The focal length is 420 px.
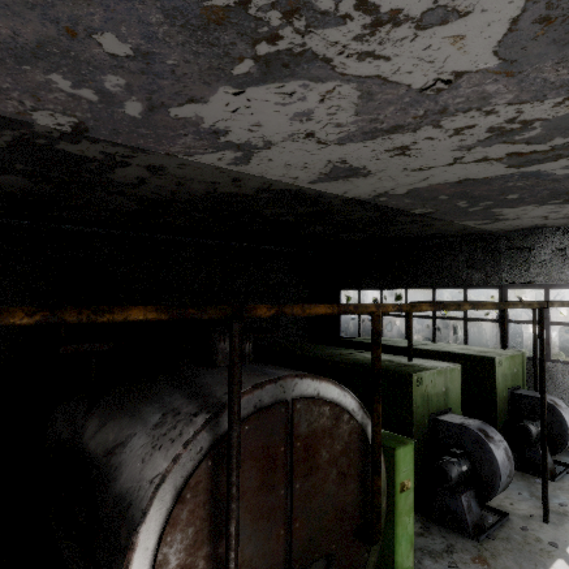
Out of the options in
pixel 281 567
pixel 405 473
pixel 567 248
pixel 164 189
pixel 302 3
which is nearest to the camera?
pixel 302 3

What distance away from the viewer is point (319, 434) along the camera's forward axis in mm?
5078

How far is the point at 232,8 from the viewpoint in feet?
10.6

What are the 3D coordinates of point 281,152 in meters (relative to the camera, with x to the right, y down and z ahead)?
(-0.02, -2.09, 6.53)

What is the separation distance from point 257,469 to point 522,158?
6.08 meters

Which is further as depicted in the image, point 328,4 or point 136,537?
point 136,537

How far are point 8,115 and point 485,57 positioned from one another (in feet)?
18.4

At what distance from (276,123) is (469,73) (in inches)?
93.7

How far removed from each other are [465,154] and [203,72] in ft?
14.0

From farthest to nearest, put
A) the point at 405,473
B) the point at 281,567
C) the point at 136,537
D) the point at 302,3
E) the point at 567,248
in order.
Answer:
the point at 567,248 → the point at 405,473 → the point at 281,567 → the point at 136,537 → the point at 302,3

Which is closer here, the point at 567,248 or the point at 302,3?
the point at 302,3

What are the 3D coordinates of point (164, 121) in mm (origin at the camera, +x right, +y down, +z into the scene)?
(-1542, -2131, 5458)

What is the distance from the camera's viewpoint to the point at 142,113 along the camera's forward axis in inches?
206

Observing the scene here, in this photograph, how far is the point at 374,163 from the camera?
22.7 ft

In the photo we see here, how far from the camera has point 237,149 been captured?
6.41 m

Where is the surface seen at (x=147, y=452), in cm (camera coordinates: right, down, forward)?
(-137, 169, 435)

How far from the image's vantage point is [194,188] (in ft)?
29.0

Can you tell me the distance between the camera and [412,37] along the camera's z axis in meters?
3.50

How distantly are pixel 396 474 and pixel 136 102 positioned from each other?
6.07 metres

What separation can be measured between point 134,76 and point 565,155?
6316 millimetres

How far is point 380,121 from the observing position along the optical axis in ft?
17.2

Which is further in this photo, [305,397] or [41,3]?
[305,397]

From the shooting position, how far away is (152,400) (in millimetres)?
5159
